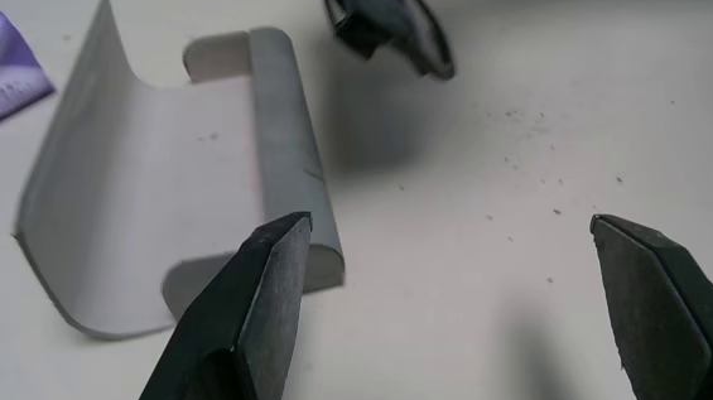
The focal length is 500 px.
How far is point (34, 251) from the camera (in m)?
0.13
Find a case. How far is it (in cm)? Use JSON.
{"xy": [165, 186], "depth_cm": 21.2}
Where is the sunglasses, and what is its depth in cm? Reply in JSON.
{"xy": [385, 8], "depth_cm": 15.4}
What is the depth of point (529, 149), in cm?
22.2
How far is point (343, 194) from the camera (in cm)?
20.5
